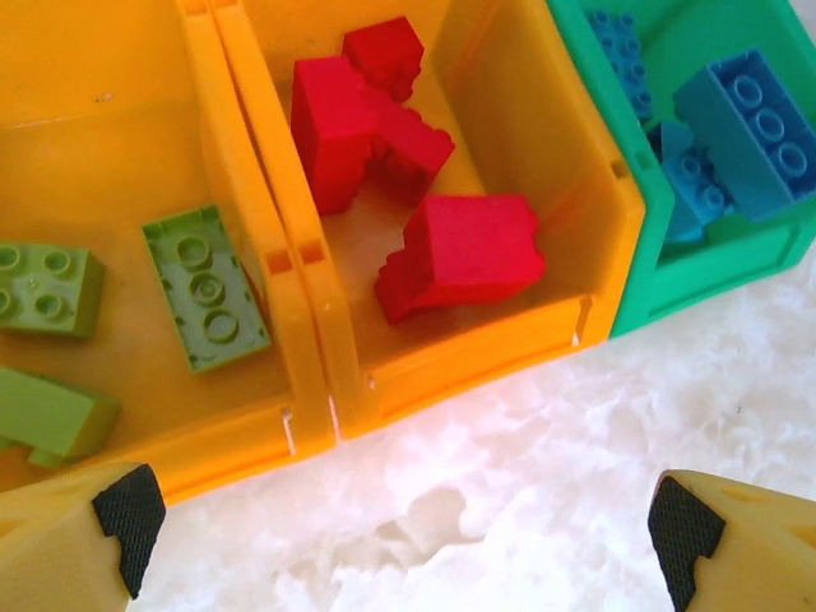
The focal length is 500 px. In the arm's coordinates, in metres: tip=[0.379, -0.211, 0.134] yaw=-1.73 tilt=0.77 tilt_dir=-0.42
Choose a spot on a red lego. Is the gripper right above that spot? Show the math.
Red lego: at (386, 51)
Where the gripper would land: (328, 473)
Offset right in the image ≈ 0.012 m
Offset up in the image ≈ 0.178 m
Image right, in the arm's axes = (cos(yaw), sin(yaw)) = (cos(-1.73), sin(-1.73)) = (-0.159, -0.987)
Image up, in the arm's axes = (-sin(yaw), cos(yaw)) = (0.987, -0.159)
Move = offset right × image right + offset up × image up = 0.012 × (-0.159, -0.987) + 0.178 × (0.987, -0.159) = (0.174, -0.040) m
Goal = tip + move = (0.379, -0.211) + (0.174, -0.040) = (0.553, -0.251) m
Length of the move = √(0.174² + (-0.040)²) = 0.179 m
Lined up (within 0.02 m)? 0.179 ≥ 0.02, so no
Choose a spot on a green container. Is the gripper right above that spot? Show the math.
Green container: at (686, 35)
Where the gripper would land: (328, 473)
Offset right in the image ≈ 0.167 m
Offset up in the image ≈ 0.216 m
Image right, in the arm's axes = (cos(yaw), sin(yaw)) = (cos(-1.73), sin(-1.73)) = (-0.159, -0.987)
Image up, in the arm's axes = (-sin(yaw), cos(yaw)) = (0.987, -0.159)
Move = offset right × image right + offset up × image up = 0.167 × (-0.159, -0.987) + 0.216 × (0.987, -0.159) = (0.187, -0.199) m
Goal = tip + move = (0.379, -0.211) + (0.187, -0.199) = (0.566, -0.410) m
Length of the move = √(0.187² + (-0.199)²) = 0.273 m
Lined up (within 0.02 m)? 0.273 ≥ 0.02, so no
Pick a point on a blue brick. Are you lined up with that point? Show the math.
Blue brick: at (755, 133)
Where the gripper would land: (328, 473)
Offset right in the image ≈ 0.149 m
Offset up in the image ≈ 0.128 m
Image right, in the arm's axes = (cos(yaw), sin(yaw)) = (cos(-1.73), sin(-1.73)) = (-0.159, -0.987)
Image up, in the arm's axes = (-sin(yaw), cos(yaw)) = (0.987, -0.159)
Move = offset right × image right + offset up × image up = 0.149 × (-0.159, -0.987) + 0.128 × (0.987, -0.159) = (0.103, -0.167) m
Goal = tip + move = (0.379, -0.211) + (0.103, -0.167) = (0.482, -0.378) m
Length of the move = √(0.103² + (-0.167)²) = 0.196 m
Lined up (within 0.02 m)? 0.196 ≥ 0.02, so no
